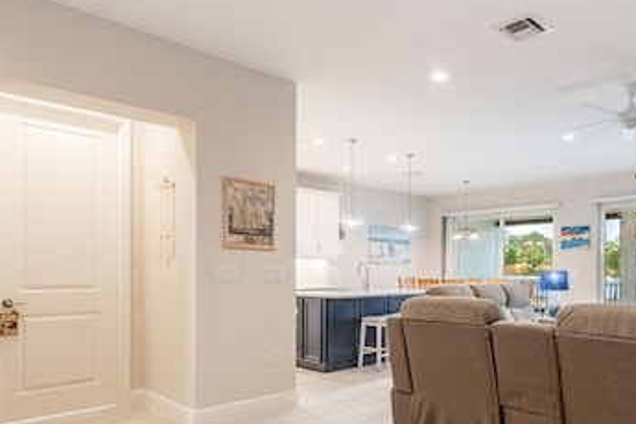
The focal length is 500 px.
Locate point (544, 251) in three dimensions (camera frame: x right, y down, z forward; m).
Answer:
(4.21, 0.73, 8.73)

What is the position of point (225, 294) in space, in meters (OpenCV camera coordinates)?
(-0.66, 0.65, 3.98)

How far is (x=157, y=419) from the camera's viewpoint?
13.3ft

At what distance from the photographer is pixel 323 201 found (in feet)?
28.2

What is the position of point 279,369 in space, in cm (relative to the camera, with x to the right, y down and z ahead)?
(-30, 132, 418)

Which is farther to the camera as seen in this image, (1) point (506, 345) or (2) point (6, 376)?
(2) point (6, 376)

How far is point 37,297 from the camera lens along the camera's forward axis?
4.16 metres

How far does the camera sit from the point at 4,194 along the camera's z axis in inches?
162

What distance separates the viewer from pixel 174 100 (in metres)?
3.88

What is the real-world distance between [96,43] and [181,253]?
1453 mm

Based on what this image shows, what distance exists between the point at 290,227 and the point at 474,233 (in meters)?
5.06

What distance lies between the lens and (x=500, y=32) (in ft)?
11.0

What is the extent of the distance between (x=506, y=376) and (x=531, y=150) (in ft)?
15.9

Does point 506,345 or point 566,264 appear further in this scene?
point 566,264

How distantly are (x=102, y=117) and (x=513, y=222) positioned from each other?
7.34 metres

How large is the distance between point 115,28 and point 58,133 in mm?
1118

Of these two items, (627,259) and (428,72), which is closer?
(428,72)

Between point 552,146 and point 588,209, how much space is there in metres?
2.38

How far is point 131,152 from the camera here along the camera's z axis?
471 cm

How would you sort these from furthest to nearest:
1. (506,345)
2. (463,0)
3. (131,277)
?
(131,277)
(463,0)
(506,345)

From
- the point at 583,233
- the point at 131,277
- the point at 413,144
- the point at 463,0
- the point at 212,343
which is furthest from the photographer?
the point at 583,233

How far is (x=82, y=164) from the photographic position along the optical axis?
4478 mm

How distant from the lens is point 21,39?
3387 mm
